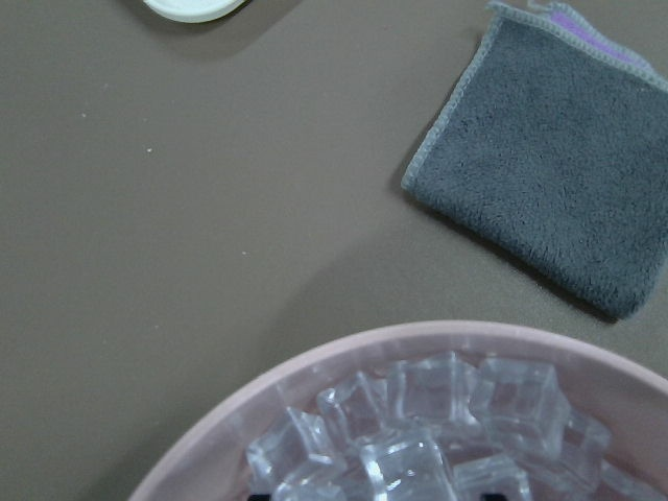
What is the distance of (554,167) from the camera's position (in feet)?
0.765

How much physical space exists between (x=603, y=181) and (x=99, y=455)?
26.5cm

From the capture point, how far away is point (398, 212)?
0.786 ft

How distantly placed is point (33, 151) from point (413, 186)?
197mm

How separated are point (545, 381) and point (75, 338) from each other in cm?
20.3

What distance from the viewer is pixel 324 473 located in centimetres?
16.2

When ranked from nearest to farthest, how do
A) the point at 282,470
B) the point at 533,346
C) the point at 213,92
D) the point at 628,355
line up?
the point at 533,346 < the point at 282,470 < the point at 628,355 < the point at 213,92

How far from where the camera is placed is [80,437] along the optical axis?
216 millimetres

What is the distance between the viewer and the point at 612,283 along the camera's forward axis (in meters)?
0.214

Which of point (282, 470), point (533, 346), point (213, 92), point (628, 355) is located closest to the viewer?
point (533, 346)

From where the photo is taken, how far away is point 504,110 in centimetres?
24.1

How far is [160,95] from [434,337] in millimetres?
205

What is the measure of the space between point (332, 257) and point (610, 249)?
12.8 cm

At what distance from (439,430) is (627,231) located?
0.445 feet

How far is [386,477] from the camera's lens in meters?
0.160

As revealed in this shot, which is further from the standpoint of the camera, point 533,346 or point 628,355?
point 628,355

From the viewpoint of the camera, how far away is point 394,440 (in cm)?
16.1

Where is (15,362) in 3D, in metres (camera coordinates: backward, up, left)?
(-0.225, -0.053, 0.150)

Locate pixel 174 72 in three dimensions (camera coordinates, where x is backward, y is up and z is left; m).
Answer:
(-0.261, 0.095, 0.087)

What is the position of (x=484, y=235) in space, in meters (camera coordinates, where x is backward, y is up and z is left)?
(-0.228, 0.006, -0.071)

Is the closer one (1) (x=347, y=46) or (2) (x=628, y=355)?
(2) (x=628, y=355)

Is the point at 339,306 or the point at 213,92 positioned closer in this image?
the point at 339,306

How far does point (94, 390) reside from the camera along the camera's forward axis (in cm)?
22.1
